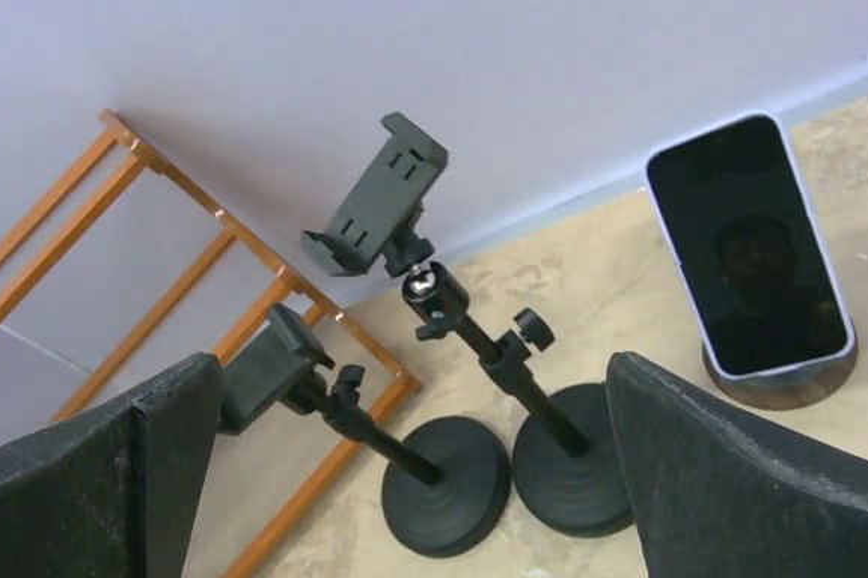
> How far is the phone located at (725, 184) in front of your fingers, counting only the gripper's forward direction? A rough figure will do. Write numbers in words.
Seven inches.
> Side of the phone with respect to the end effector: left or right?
Right.
